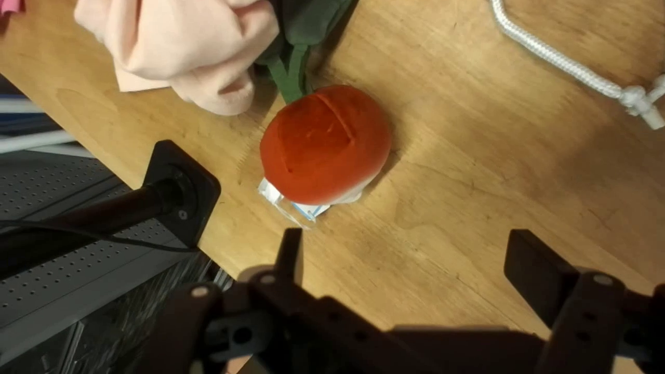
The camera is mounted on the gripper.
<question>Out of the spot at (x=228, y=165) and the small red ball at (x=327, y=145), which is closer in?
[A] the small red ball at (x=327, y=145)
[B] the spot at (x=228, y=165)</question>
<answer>[A]</answer>
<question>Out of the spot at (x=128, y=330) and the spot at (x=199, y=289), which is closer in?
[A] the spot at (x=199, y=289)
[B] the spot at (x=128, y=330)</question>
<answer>[A]</answer>
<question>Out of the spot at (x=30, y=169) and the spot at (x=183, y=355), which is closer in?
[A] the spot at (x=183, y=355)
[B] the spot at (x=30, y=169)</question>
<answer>[A]</answer>
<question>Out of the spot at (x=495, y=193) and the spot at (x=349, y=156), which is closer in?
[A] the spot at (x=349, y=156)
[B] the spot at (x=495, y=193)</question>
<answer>[A]</answer>
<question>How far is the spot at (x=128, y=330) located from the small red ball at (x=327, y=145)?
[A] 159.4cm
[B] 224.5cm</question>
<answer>[A]</answer>
